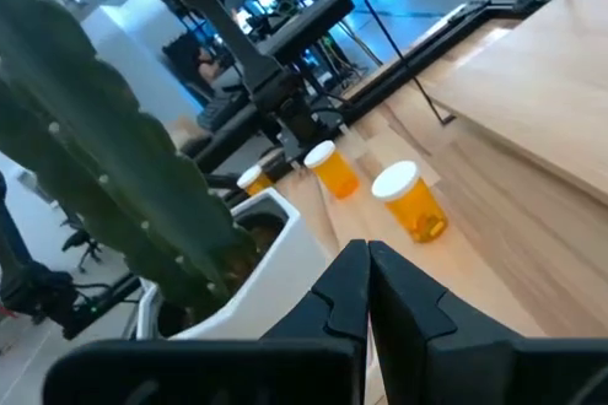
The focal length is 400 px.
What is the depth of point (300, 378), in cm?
3.5
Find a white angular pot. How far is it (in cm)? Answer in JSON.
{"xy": [288, 271], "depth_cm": 23.3}
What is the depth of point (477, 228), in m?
0.340
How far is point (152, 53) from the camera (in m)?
3.518
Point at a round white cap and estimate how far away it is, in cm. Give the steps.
Position in the image: (323, 151)
Endpoints: (306, 166), (333, 143)
Size in pixels = √((333 - 306)² + (166 - 143)²) = 35 px
Real size ≈ 4.5 cm
Distance = focal length · real size / size in pixels = 400 · 4.5 / 35 = 51.4 cm
